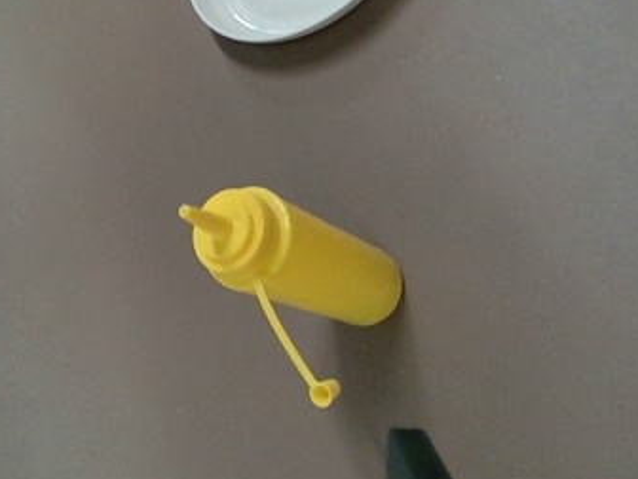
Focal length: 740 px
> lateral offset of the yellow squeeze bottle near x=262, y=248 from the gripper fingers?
right: 0.027 m
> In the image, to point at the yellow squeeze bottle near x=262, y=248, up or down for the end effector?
up
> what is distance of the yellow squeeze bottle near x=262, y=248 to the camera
0.315 m
